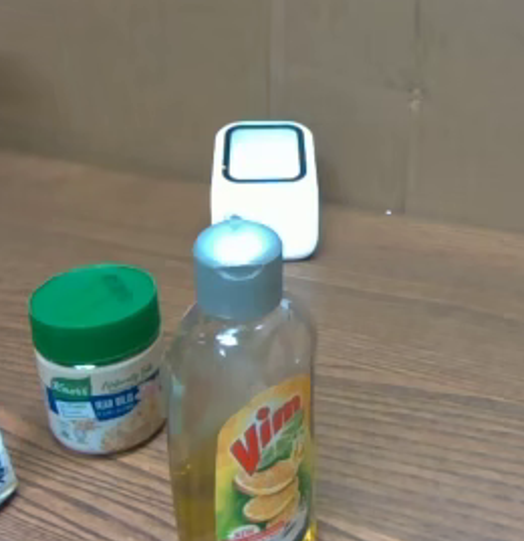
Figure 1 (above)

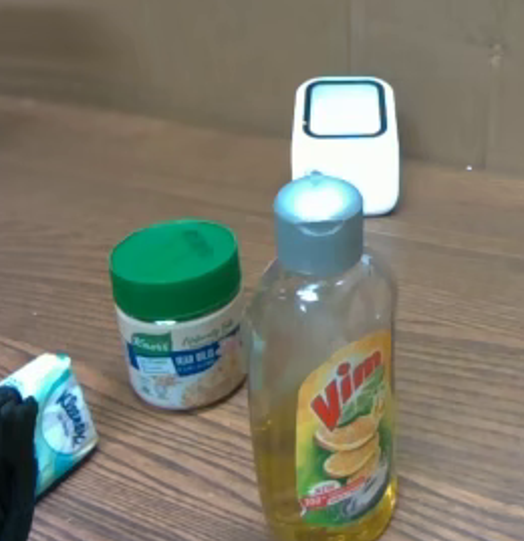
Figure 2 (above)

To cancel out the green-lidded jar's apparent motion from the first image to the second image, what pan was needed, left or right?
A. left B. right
B
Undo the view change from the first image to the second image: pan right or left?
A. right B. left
A
